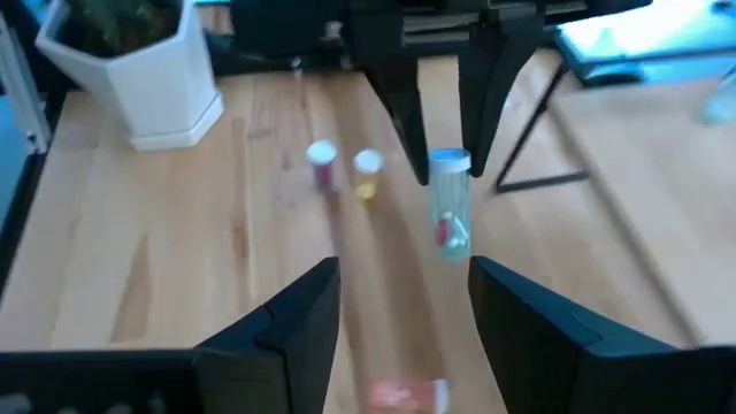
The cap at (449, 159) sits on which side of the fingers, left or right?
right
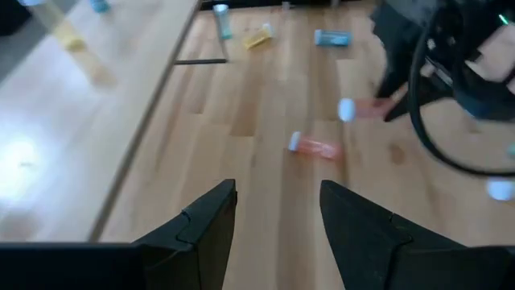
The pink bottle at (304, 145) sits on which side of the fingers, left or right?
right
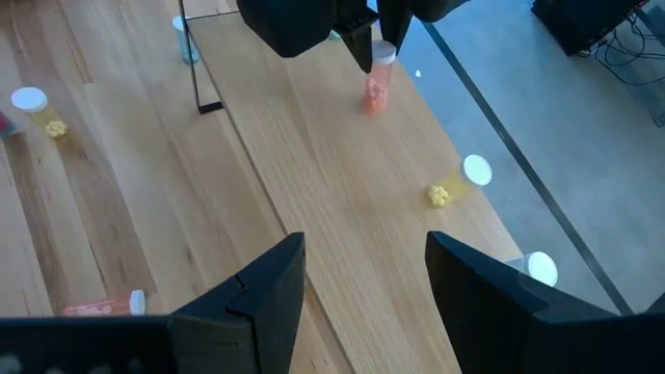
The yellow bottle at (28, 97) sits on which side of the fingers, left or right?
left
